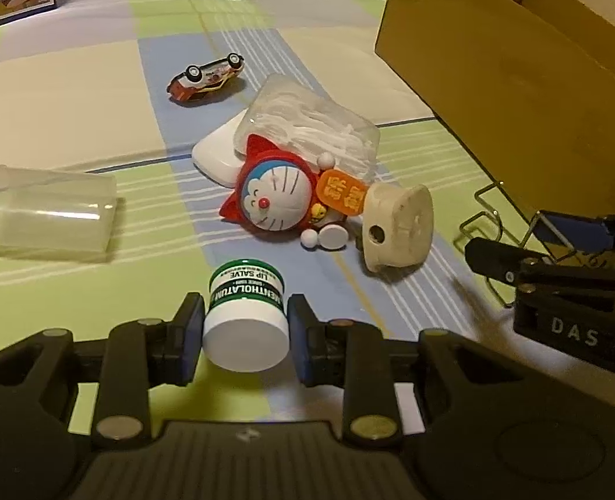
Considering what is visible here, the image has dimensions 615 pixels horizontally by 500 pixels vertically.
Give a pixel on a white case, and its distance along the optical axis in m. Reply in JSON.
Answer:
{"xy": [215, 158], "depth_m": 0.259}

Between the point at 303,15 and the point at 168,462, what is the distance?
1.609ft

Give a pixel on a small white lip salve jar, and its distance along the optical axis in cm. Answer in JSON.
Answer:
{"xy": [246, 324], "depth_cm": 13.4}

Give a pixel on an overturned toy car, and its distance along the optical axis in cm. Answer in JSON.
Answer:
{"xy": [207, 79], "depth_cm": 29.0}

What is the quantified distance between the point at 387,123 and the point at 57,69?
0.28m

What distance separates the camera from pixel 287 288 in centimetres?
22.6

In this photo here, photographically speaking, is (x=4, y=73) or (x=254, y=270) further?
(x=4, y=73)

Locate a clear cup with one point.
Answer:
(46, 216)

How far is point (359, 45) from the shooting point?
42.0 cm

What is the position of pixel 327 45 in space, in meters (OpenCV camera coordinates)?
(0.025, -0.207, 0.408)

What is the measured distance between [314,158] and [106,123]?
15.4 cm

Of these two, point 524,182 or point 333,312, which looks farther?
point 524,182

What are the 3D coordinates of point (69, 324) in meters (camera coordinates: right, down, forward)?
(-0.112, 0.039, 0.184)

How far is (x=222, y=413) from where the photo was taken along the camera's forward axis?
0.583ft

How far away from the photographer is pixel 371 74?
0.39 meters

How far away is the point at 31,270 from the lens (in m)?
0.20

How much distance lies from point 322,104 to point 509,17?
15.5 centimetres

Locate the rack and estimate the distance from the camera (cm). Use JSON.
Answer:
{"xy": [488, 213], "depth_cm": 29.7}

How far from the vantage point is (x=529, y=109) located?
268 mm

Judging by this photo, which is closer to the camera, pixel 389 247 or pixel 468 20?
pixel 389 247

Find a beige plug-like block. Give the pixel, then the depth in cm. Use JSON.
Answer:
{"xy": [399, 231], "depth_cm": 22.0}

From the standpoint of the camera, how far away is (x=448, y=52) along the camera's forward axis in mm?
326

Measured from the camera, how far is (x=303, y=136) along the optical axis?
25.4 centimetres
